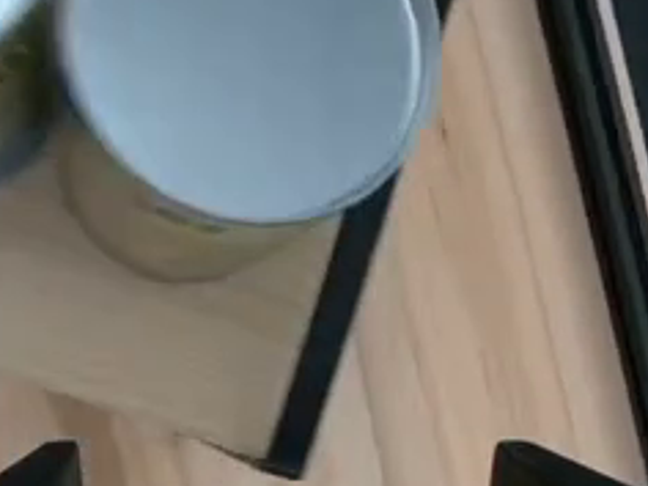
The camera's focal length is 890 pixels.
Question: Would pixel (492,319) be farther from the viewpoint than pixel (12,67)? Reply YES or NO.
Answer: YES

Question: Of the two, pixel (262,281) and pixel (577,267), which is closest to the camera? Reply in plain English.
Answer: Pixel (262,281), by the look of it.

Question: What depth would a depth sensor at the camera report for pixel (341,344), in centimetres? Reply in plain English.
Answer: The depth is 23.1 cm.

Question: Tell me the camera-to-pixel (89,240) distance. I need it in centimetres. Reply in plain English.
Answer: It's 24.5 cm away.

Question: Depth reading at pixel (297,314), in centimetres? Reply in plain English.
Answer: I'd estimate 26.0 cm.

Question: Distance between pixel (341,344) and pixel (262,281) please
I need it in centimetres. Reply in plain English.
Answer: It's about 3.8 cm.

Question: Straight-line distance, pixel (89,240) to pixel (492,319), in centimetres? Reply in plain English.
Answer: It's about 24.4 cm.

